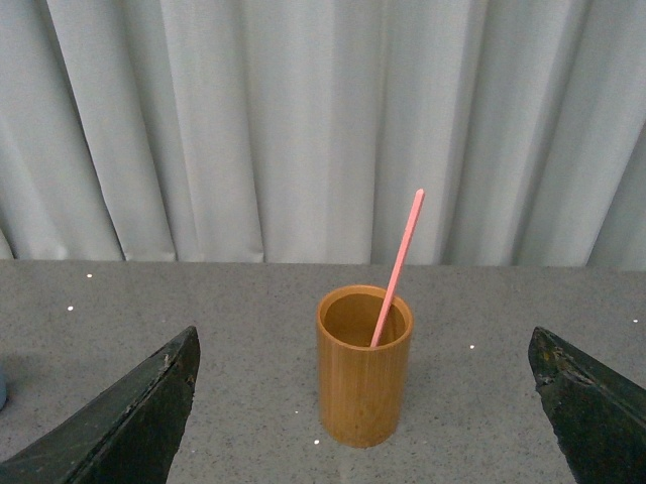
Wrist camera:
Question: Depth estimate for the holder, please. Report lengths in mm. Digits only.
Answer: 323

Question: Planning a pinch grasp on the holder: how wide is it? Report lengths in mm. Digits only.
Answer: 73

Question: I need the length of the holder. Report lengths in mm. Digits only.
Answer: 148

